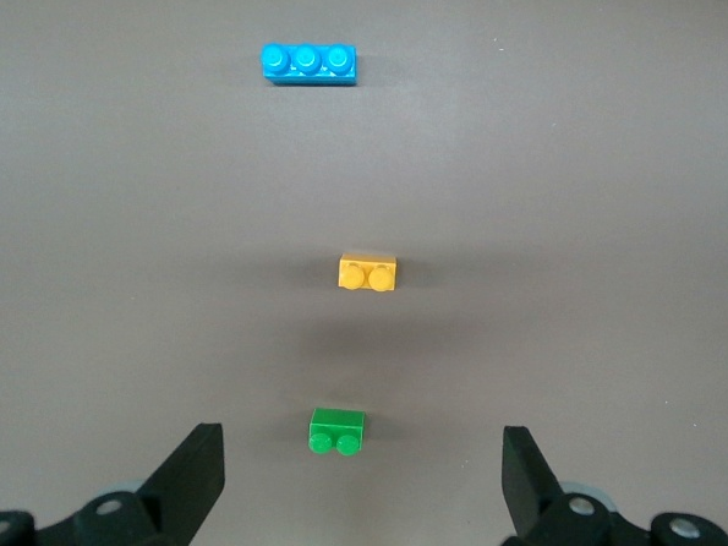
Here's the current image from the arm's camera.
For alignment with the yellow block, how should the TCP move across and up or down in its own frame?
Left by 0.026 m / up by 0.015 m

what's the side-to-side gap from the fingers to the blue three-stud brick at (286,63)
Left by 0.100 m

How far away from the fingertips is the green two-stud brick at (335,429)?
0.429 m

The blue three-stud brick at (286,63): how far in front of the fingers, along the direction the hand points?
0.336 m

